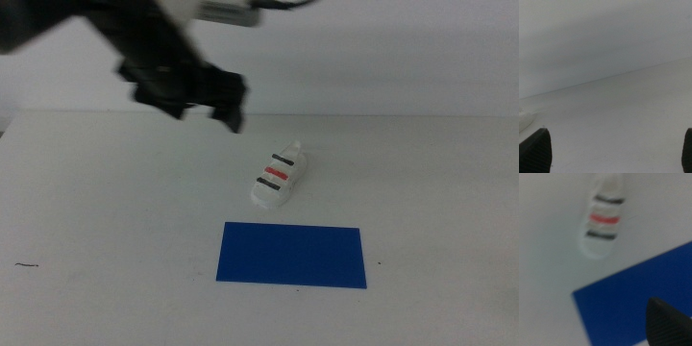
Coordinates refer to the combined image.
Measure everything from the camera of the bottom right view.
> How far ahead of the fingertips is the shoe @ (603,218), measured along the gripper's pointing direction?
About 8.2 inches
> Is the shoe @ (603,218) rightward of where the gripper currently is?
Yep
